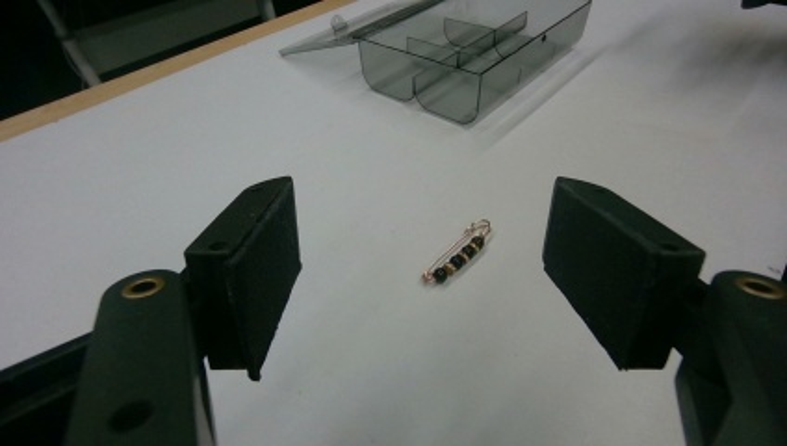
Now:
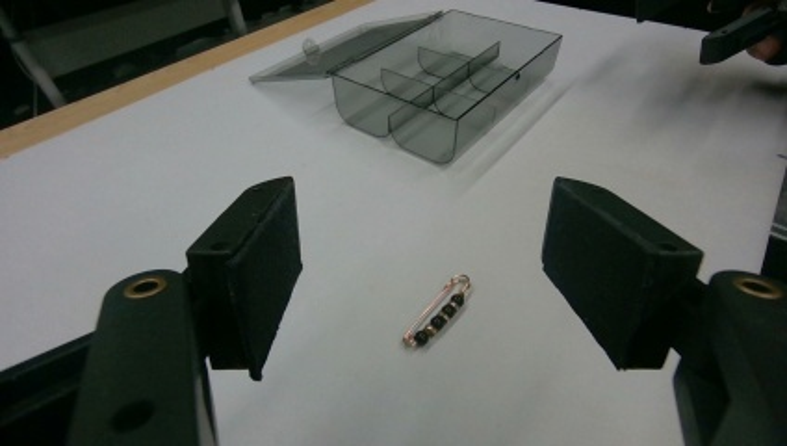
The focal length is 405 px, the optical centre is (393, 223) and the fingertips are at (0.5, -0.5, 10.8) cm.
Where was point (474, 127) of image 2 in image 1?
[498, 90]
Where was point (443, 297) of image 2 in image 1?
[463, 240]
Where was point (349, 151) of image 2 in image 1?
[372, 115]
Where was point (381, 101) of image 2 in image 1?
[408, 69]
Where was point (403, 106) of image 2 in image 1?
[429, 69]
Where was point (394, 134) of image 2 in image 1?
[418, 97]
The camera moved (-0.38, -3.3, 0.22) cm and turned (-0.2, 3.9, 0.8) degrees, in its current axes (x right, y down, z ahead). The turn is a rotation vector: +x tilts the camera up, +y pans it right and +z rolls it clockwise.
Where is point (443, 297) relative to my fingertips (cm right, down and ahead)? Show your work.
Match in image 1: (463, 240)
Lens distortion: small
With the camera's turn undone = (463, 240) rotated by (0.2, -3.9, -0.8) degrees = (435, 238)
Shift in y = 238 - 297 = -59 px
Pixels from centre = 238 - 223 = 15 px
Depth = (focal length * move down - pixels from centre * move ahead) / shift = (405 * (-3.3) - 15 * 0.22) / (-59) = (-1336.5 - 3.3) / (-59) = -1339.8 / (-59) = 22.7 cm
Right of the camera = (x - centre x) * depth / focal length = (443 - 393) * 22.7 / 405 = 2.8 cm
Down from the camera = (y - centre y) * depth / focal length = (297 - 223) * 22.7 / 405 = 4.1 cm
Offset = (right, down, depth) - fingertips = (2.8, 4.1, 22.7) - (0.5, -0.5, 10.8) = (2.3, 4.6, 11.9) cm
Between the fingers? no
